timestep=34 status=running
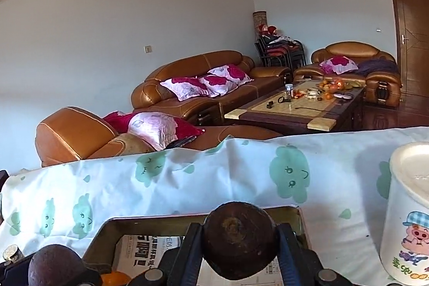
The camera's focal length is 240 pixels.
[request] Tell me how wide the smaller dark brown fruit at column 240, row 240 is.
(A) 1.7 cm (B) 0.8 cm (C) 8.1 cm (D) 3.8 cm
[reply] D
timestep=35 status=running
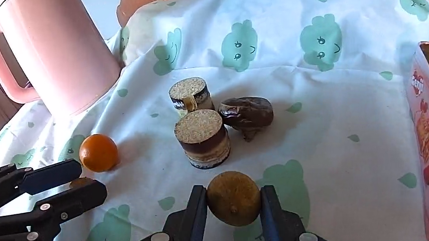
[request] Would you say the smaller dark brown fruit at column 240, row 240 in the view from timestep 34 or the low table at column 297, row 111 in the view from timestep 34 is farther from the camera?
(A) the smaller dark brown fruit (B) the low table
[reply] B
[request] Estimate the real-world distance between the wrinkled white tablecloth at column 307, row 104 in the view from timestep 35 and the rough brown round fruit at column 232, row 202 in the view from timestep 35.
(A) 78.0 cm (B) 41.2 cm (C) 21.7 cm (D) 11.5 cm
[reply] D
